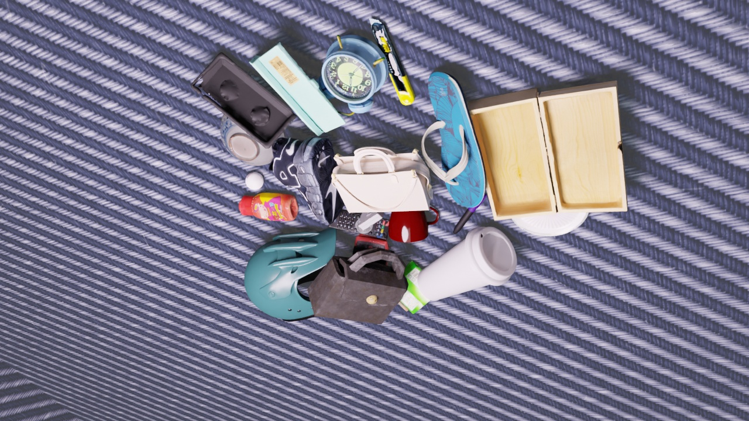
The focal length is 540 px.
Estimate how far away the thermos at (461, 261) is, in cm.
119.9
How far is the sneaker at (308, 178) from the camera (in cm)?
113.8
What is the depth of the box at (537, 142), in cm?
97.6
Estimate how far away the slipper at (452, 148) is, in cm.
100.3
